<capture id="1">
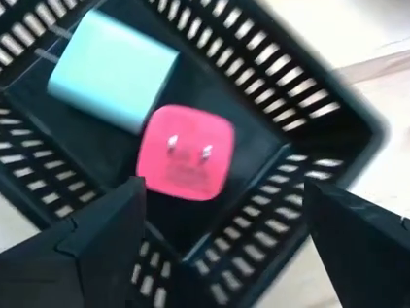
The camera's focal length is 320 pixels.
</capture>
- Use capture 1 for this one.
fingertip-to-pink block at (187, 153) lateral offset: Left by 0.6 inches
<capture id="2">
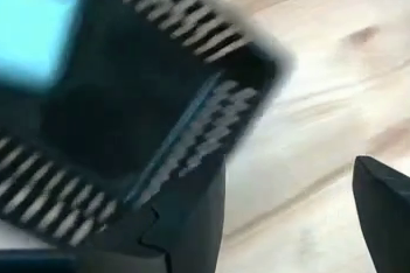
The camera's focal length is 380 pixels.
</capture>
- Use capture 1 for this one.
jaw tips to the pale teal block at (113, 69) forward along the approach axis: 1.9 inches
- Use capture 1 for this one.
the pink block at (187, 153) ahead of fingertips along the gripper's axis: 0.9 inches
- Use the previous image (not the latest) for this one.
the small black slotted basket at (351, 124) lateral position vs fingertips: Right by 2.1 inches
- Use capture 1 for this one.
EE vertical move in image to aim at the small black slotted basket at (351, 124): Up
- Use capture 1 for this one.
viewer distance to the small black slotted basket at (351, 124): 5.1 inches
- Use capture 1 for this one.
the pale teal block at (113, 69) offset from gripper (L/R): Left by 1.9 inches
